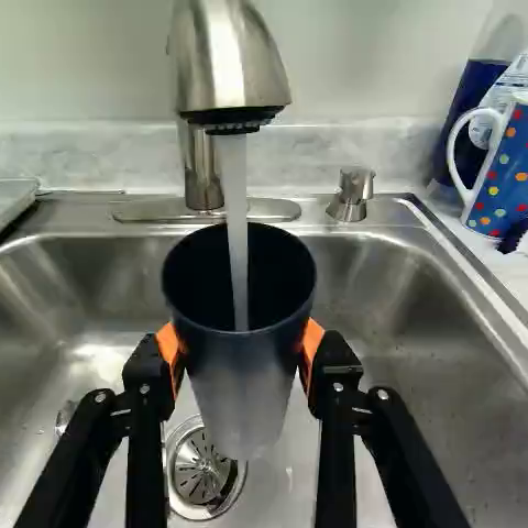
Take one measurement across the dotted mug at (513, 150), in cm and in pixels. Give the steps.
Real span: about 13.4 cm
Opposite edges: (513, 95), (513, 222)
Span in the image = 222 - 95 = 127 px
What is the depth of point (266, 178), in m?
0.414
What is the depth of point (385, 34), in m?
0.320
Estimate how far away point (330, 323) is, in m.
0.417
